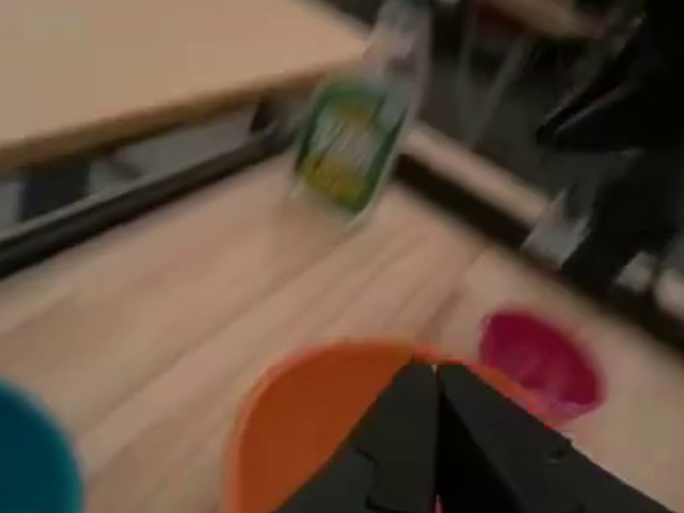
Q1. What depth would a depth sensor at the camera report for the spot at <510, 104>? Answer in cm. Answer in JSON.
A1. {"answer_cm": 339.4}

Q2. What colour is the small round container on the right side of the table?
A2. Pink or magenta

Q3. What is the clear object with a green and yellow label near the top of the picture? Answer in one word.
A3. Bottle

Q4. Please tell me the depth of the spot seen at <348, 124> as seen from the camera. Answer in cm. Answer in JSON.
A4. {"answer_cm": 65.0}

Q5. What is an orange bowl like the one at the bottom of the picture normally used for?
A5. It is normally used for holding food or other small items.

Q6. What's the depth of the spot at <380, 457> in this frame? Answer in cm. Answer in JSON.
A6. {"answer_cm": 7.0}

